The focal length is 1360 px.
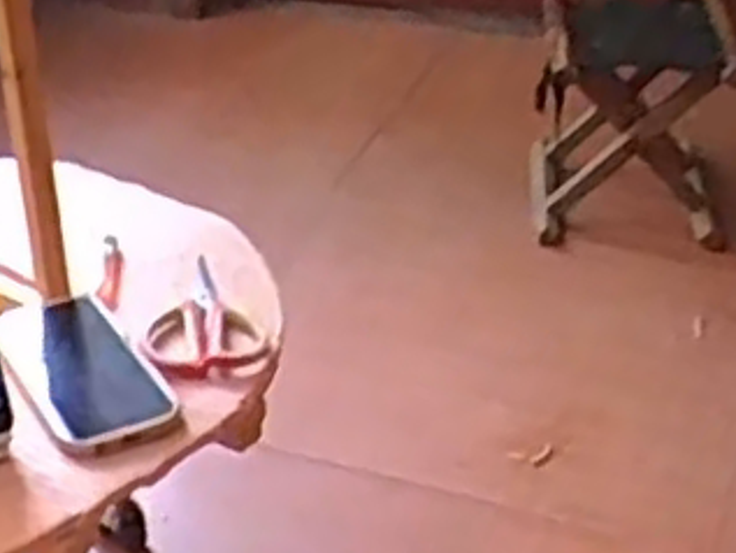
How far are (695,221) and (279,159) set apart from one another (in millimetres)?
576

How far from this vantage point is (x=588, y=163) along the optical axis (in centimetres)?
181.8

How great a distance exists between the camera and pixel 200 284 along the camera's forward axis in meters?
0.996

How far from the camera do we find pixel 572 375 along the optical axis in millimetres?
1558

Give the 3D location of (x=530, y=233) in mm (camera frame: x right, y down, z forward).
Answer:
(201, -54, 1800)

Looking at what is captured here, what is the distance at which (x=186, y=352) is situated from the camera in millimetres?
911

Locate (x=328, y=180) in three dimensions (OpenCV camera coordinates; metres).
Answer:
(-0.060, -0.138, 1.983)

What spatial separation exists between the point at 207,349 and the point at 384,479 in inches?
20.76

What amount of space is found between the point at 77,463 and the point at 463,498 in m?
0.651

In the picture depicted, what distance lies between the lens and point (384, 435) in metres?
1.435

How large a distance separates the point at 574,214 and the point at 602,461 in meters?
0.455

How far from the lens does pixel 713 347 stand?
161.5cm

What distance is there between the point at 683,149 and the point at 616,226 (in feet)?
0.432

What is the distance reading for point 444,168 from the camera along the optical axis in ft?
6.168

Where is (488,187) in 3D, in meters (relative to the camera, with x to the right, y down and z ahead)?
(0.153, -0.117, 1.853)

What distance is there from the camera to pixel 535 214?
181.1cm

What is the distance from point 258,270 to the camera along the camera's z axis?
3.362 feet

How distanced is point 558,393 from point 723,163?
0.492 m
